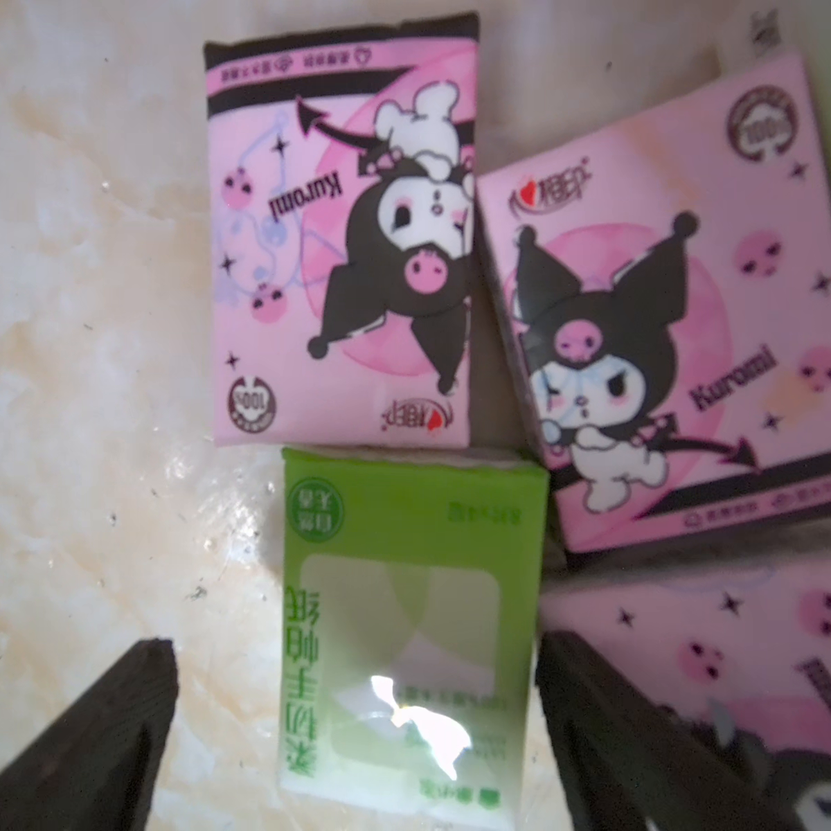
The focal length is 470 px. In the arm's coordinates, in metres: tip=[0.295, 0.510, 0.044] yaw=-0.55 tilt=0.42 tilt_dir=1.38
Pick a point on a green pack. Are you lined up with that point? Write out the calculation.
Green pack: pixel (413, 541)
Going straight down, the gripper lands at: (351, 676)
Offset right in the picture ≈ 0.012 m
Offset up in the picture ≈ 0.028 m
Picture right, in the arm's axes = (cos(yaw), sin(yaw)) = (cos(-0.55), sin(-0.55)) = (0.853, -0.523)
Picture up, in the arm's axes = (-sin(yaw), cos(yaw)) = (0.523, 0.853)
Move = offset right × picture right + offset up × picture up = 0.012 × (0.853, -0.523) + 0.028 × (0.523, 0.853) = (0.025, 0.018) m
New position = tip + move = (0.295, 0.510) + (0.025, 0.018) = (0.320, 0.528) m
Length of the move = √(0.025² + 0.018²) = 0.031 m
Lined up (within 0.02 m)? 0.031 ≥ 0.02, so no
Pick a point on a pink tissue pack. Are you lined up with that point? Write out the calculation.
Pink tissue pack: pixel (672, 292)
Going straight down, the gripper lands at: (351, 676)
Offset right in the picture ≈ 0.055 m
Offset up in the picture ≈ 0.071 m
Picture right, in the arm's axes = (cos(yaw), sin(yaw)) = (cos(-0.55), sin(-0.55)) = (0.853, -0.523)
Picture up, in the arm's axes = (-sin(yaw), cos(yaw)) = (0.523, 0.853)
Move = offset right × picture right + offset up × picture up = 0.055 × (0.853, -0.523) + 0.071 × (0.523, 0.853) = (0.084, 0.032) m
New position = tip + move = (0.295, 0.510) + (0.084, 0.032) = (0.379, 0.542) m
Length of the move = √(0.084² + 0.032²) = 0.090 m
Lined up (within 0.02 m)? 0.090 ≥ 0.02, so no
